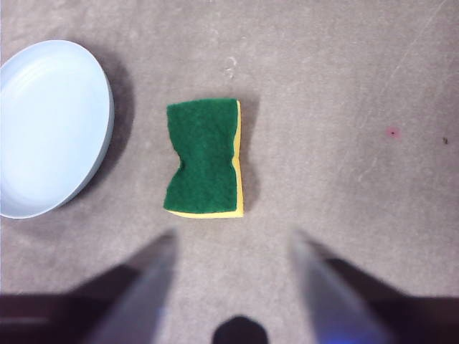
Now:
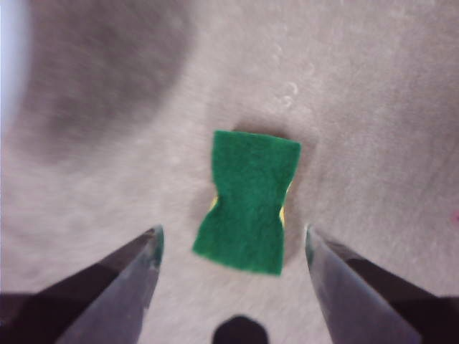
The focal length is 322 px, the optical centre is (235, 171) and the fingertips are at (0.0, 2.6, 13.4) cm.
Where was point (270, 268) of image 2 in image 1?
[226, 205]
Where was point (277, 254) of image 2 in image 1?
[231, 192]
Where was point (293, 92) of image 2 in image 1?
[233, 64]
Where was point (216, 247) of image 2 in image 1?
[182, 199]
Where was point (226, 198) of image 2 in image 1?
[185, 159]
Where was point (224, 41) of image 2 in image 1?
[171, 39]
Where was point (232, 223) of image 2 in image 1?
[191, 176]
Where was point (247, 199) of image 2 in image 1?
[199, 153]
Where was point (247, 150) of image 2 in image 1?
[193, 114]
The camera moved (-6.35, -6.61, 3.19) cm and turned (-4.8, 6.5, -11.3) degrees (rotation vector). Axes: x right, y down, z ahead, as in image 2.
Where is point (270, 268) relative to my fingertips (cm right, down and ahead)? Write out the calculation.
Same point in image 1: (226, 205)
Lens distortion: small
Corrected for the turn = (226, 205) rotated by (4.8, -6.5, 11.3) degrees = (186, 172)
Disparity in y = 172 - 268 = -96 px
Pixels from centre = 172 - 171 = 1 px
Depth = (focal length * move down - pixels from centre * move ahead) / disparity = (322 * (-6.61) - 1 * 3.19) / (-96) = (-2128.42 - 3.19) / (-96) = -2131.61 / (-96) = 22.2 cm
Right of the camera = (x - centre x) * depth / focal length = (270 - 235) * 22.2 / 322 = 2.4 cm
Down from the camera = (y - centre y) * depth / focal length = (268 - 171) * 22.2 / 322 = 6.7 cm
Offset = (right, down, depth) - fingertips = (2.4, 6.7, 22.2) - (0.0, 2.6, 13.4) = (2.4, 4.1, 8.8) cm
Between the fingers? no
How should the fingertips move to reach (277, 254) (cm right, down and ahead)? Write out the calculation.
Same point in image 1: (231, 192)
Lens distortion: small
Corrected for the turn = (231, 192) rotated by (4.8, -6.5, 11.3) degrees = (193, 160)
Disparity in y = 160 - 254 = -94 px
Pixels from centre = 160 - 171 = -11 px
Depth = (focal length * move down - pixels from centre * move ahead) / disparity = (322 * (-6.61) - (-11) * 3.19) / (-94) = (-2128.42 - (-35.09)) / (-94) = -2093.33 / (-94) = 22.3 cm
Right of the camera = (x - centre x) * depth / focal length = (277 - 235) * 22.3 / 322 = 2.9 cm
Down from the camera = (y - centre y) * depth / focal length = (254 - 171) * 22.3 / 322 = 5.7 cm
Offset = (right, down, depth) - fingertips = (2.9, 5.7, 22.3) - (0.0, 2.6, 13.4) = (2.9, 3.1, 8.9) cm
Between the fingers? no
